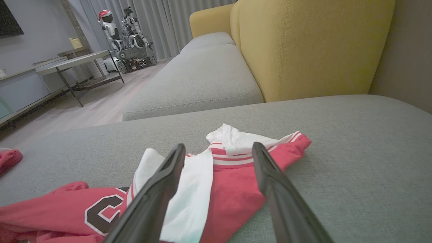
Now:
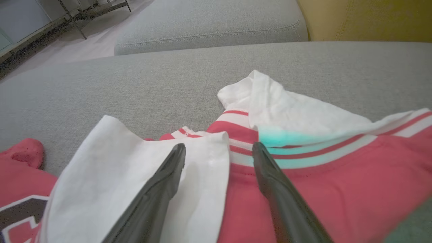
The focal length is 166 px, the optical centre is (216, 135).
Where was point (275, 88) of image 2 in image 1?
[234, 131]
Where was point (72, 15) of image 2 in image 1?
[70, 87]
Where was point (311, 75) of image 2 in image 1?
[255, 123]
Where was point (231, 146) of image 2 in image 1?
[213, 157]
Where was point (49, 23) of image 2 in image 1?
[48, 94]
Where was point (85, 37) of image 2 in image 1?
[82, 105]
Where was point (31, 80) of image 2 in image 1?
[66, 141]
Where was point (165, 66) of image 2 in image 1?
[171, 125]
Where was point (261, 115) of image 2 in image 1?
[227, 143]
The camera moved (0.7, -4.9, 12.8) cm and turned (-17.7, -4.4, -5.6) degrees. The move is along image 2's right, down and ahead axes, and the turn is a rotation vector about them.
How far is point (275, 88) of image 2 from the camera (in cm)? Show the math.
Same point in image 1: (234, 131)
Lens distortion: small
Without the rotation = (234, 131) rotated by (17.7, 4.4, 5.6) degrees = (251, 80)
Shift in x = 251 - 275 = -24 px
Pixels from centre = 251 - 216 = 35 px
Depth = (focal length * move right - pixels from centre * move ahead) / shift = (166 * 0.7 - 35 * 12.8) / (-24) = (116.2 - 448) / (-24) = -331.8 / (-24) = 13.8 cm
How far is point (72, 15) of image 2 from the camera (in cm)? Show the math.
Same point in image 1: (70, 87)
Lens distortion: too large to triangulate
Estimated depth ~ 200.1 cm
